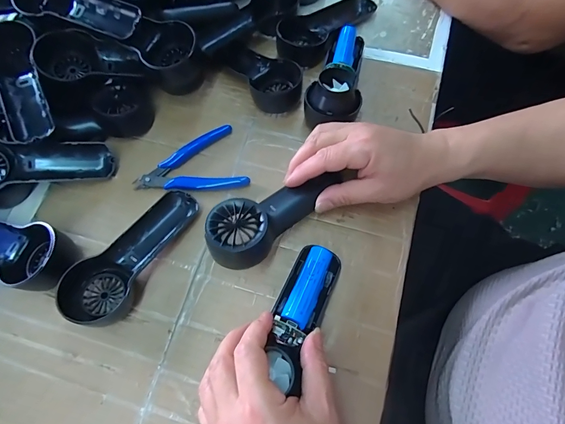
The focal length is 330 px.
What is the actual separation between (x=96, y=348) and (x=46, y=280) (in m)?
0.079

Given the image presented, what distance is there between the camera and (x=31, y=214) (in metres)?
0.355

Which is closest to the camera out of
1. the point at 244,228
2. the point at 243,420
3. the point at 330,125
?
the point at 243,420

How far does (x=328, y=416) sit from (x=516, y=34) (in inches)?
19.02

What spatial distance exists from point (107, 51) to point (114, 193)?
0.164 m

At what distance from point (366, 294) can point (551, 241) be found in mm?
1091

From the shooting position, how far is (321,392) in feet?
0.786

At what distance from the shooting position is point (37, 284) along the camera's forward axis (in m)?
0.307

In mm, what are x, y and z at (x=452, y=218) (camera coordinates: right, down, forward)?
(248, 9, 492)

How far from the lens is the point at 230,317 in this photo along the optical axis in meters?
0.315

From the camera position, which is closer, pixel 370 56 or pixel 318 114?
pixel 318 114

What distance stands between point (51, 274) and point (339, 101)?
0.332 m

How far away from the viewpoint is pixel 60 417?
285 mm

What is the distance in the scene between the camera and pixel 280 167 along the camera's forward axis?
1.219 ft

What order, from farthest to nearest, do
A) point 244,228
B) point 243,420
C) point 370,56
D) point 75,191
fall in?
1. point 370,56
2. point 75,191
3. point 244,228
4. point 243,420

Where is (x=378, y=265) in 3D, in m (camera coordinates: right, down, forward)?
(0.095, 0.053, 0.332)

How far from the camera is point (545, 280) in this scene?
11.36 inches

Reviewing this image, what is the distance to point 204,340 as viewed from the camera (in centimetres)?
30.8

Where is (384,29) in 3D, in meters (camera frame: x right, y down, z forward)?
(0.136, -0.243, 0.446)

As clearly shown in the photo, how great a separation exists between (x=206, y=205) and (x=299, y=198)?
102mm

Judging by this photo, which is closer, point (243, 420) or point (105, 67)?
point (243, 420)

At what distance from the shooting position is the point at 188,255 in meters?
0.336
